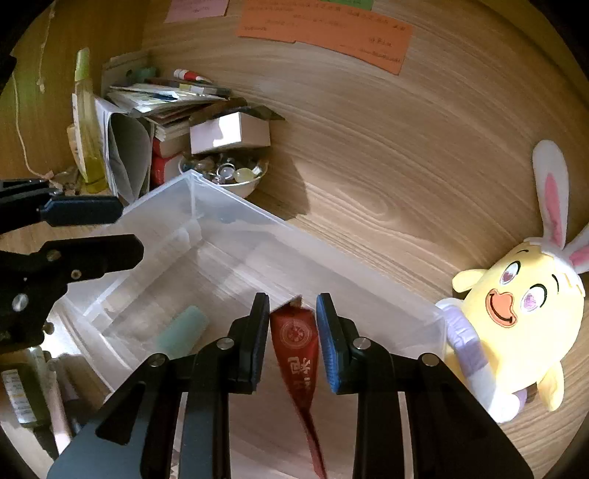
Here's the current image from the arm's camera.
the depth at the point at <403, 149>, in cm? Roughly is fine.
roughly 21cm
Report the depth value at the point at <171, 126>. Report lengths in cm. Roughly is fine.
roughly 21cm
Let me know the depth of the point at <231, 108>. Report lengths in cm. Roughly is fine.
roughly 21cm
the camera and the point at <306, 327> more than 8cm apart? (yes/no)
yes
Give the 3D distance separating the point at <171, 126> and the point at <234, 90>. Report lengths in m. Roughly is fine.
roughly 0.10m
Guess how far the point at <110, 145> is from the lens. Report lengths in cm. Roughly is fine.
roughly 17cm
